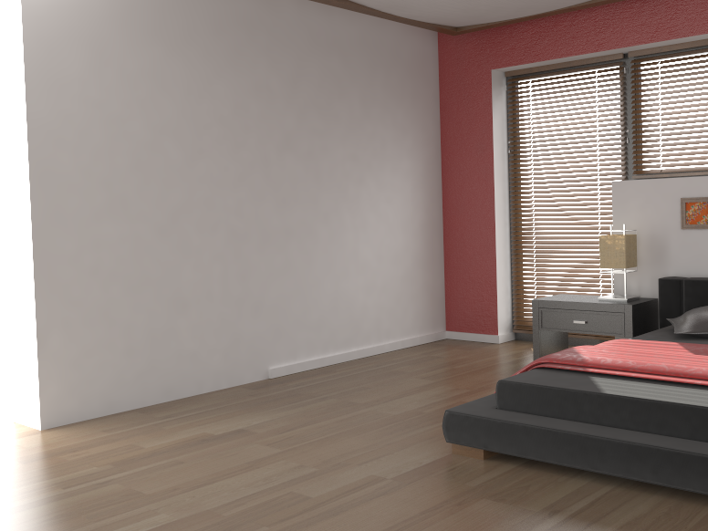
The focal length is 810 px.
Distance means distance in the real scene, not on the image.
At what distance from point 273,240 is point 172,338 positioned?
37.2 inches

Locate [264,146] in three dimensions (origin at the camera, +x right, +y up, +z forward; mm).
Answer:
(-569, 755, 5125)

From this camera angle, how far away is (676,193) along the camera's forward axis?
512 centimetres

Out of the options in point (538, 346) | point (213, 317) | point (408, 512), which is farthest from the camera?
point (538, 346)

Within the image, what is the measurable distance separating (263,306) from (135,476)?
6.43 feet

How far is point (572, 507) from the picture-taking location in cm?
278

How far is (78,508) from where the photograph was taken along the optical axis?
117 inches

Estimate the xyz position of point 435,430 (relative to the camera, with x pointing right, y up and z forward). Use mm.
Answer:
(386, -776, 3829)

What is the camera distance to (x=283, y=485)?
10.2ft

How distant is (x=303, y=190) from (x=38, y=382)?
2091 millimetres

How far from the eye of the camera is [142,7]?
446 centimetres

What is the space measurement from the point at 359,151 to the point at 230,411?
7.41 feet

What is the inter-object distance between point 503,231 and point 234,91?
8.01 feet

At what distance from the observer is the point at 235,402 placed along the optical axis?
455 centimetres

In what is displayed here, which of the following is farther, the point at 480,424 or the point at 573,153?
the point at 573,153

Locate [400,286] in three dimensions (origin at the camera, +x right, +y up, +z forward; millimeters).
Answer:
(358, -155, 6148)

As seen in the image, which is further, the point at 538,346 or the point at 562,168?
the point at 562,168

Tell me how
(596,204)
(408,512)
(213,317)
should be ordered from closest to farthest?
(408,512)
(213,317)
(596,204)

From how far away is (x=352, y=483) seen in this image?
10.2 ft

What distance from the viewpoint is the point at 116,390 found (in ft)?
14.4

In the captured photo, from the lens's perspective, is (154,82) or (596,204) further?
(596,204)

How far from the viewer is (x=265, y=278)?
16.9ft

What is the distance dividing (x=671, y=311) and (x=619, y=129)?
140cm
